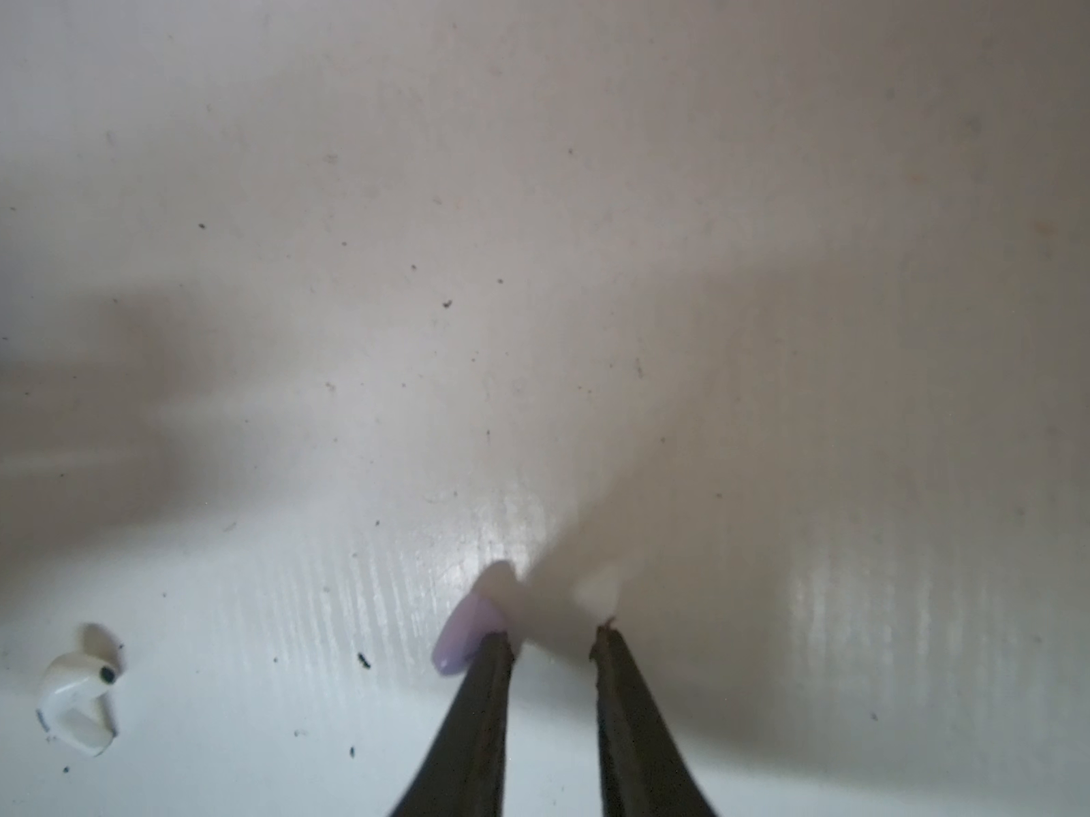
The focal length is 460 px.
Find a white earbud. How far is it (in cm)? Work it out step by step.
Pixel: (78, 682)
Endpoints: (74, 746), (79, 652)
Size in pixels = √((79 - 74)² + (746 - 652)²) = 94 px
True size ≈ 2.6 cm
Distance = focal length × true size / size in pixels = 460 × 2.6 / 94 = 12.7 cm
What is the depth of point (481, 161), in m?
0.09
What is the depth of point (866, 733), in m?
0.09
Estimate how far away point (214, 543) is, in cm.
12.0
